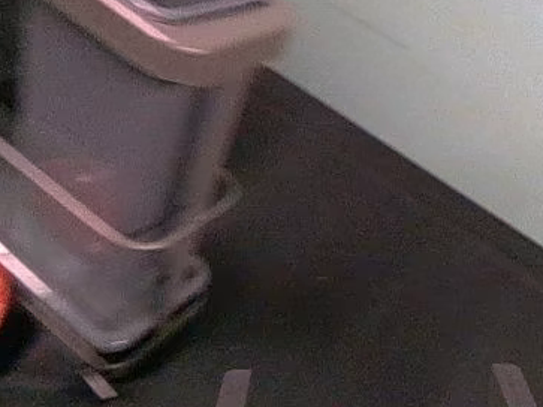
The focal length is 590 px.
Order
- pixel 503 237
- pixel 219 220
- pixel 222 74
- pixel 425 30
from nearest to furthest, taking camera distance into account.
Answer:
pixel 222 74
pixel 219 220
pixel 503 237
pixel 425 30

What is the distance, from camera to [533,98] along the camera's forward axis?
67.1 centimetres

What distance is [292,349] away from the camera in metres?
0.302

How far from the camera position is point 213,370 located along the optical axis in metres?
0.281

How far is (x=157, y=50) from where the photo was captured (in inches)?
6.27

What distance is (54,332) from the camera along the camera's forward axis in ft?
0.881

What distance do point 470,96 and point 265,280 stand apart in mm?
493

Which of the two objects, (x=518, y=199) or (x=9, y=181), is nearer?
(x=9, y=181)

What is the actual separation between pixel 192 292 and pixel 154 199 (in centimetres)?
7.5

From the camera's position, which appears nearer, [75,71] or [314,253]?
[75,71]

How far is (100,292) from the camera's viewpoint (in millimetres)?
267

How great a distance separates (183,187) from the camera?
22.8 cm

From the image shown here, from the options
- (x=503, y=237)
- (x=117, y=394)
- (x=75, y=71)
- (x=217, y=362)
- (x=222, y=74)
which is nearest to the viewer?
(x=222, y=74)

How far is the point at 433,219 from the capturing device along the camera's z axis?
1.327 ft

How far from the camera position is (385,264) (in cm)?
36.2

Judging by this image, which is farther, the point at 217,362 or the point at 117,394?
the point at 217,362

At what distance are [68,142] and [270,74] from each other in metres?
0.291

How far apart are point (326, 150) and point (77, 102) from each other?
249 mm

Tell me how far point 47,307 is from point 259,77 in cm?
27.7

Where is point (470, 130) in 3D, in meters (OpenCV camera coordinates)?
(0.256, -0.093, 0.735)

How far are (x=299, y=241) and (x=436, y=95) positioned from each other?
1.504 feet

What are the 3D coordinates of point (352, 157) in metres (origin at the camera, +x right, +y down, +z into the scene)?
(0.060, -0.034, 0.433)

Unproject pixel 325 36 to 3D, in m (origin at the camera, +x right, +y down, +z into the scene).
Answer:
(0.074, -0.228, 0.790)
